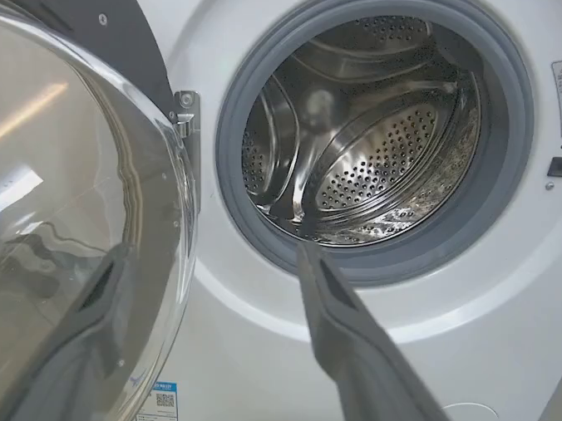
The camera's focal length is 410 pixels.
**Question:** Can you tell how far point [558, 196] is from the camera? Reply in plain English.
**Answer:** 19.3 inches from the camera.

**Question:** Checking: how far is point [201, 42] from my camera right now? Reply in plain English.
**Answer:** Maybe 16.2 inches.

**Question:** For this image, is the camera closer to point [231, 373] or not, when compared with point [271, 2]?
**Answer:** no

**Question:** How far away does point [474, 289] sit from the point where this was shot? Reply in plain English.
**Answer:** Point [474, 289] sits about 21.0 inches away.

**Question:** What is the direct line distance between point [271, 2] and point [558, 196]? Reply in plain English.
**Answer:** approx 14.9 inches

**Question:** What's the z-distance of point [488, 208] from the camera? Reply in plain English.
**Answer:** The depth is 19.5 inches.

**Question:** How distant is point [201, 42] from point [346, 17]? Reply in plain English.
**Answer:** Estimated: 5.6 inches.

